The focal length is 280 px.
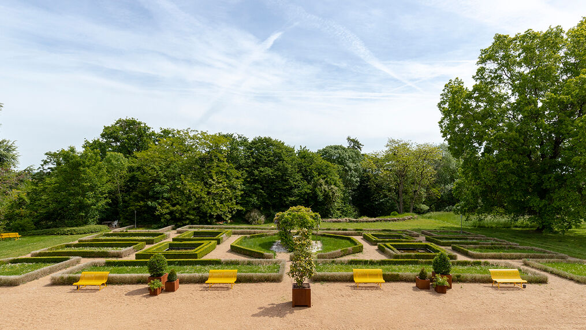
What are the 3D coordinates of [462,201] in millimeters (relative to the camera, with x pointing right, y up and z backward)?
(19102, -4172, -31203)

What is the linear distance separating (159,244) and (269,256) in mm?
9231

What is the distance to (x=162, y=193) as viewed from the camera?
3562 cm

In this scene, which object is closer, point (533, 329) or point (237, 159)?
point (533, 329)

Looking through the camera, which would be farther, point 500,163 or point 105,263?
point 500,163

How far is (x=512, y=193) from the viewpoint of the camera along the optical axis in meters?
25.7

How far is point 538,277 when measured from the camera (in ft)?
44.9

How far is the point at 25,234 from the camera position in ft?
87.7

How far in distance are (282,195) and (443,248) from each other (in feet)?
76.5

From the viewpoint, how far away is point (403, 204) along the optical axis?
49.9 metres

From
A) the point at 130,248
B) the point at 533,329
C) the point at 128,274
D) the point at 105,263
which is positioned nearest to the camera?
the point at 533,329

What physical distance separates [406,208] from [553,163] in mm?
26171

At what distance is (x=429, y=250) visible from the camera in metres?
20.3

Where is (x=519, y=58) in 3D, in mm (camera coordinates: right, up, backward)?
(22632, 10654, -27562)

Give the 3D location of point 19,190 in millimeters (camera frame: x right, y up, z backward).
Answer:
(-29354, -2731, -29703)

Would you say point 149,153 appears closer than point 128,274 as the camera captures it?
No

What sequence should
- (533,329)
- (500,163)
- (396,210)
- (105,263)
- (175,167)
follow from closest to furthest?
(533,329) → (105,263) → (500,163) → (175,167) → (396,210)

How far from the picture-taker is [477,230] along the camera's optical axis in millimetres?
30312

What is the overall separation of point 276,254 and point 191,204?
1759 centimetres

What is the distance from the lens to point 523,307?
430 inches

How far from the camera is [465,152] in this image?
103 ft

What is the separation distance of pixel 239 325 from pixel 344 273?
6.32m

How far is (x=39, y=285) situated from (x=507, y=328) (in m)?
19.7
